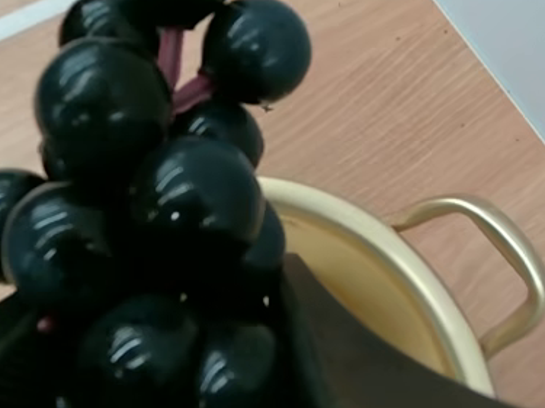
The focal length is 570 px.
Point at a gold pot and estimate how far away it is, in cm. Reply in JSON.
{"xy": [369, 269], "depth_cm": 18.9}
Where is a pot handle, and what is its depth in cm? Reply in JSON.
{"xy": [496, 225], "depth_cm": 17.8}
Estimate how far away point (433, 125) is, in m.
0.288
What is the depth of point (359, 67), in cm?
29.7
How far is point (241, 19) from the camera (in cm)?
9.9
